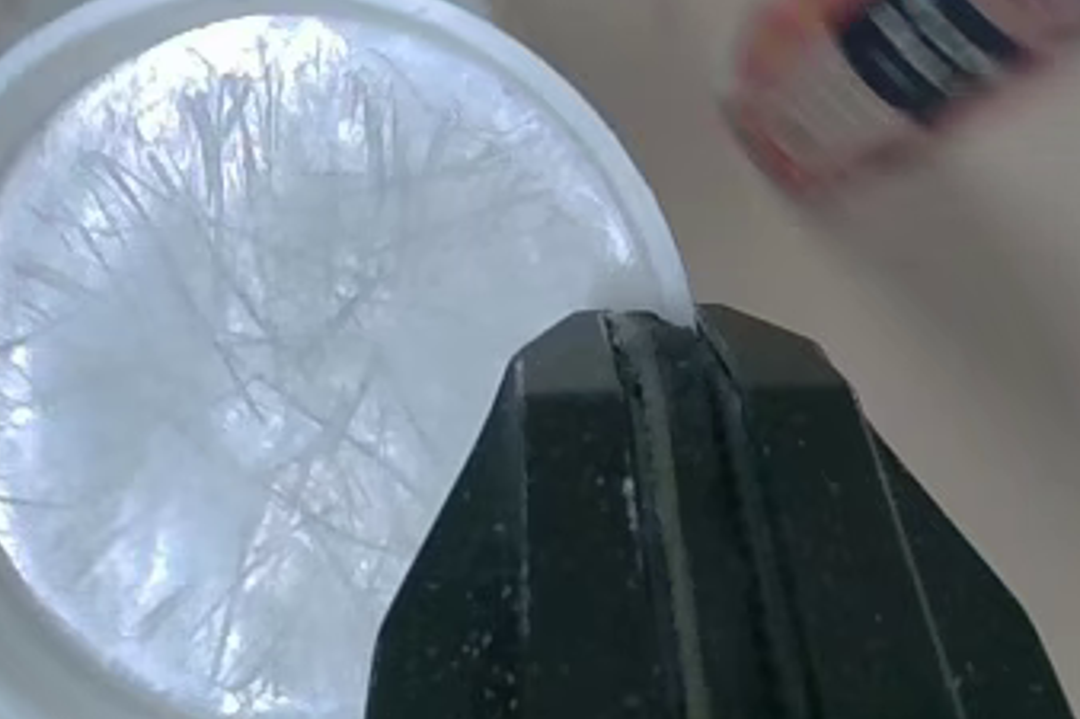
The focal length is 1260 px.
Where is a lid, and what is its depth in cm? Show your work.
Pixel: (263, 266)
Edge pixels: (65, 638), (497, 32)
Apparent span = √((497 - 65)² + (638 - 32)²) = 744 px
Real span ≈ 6.3 cm
Depth = focal length × real span / apparent span = 1260 × 6.3 / 744 = 10.7 cm
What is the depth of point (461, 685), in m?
0.06
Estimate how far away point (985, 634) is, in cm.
6.2
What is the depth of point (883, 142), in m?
0.35
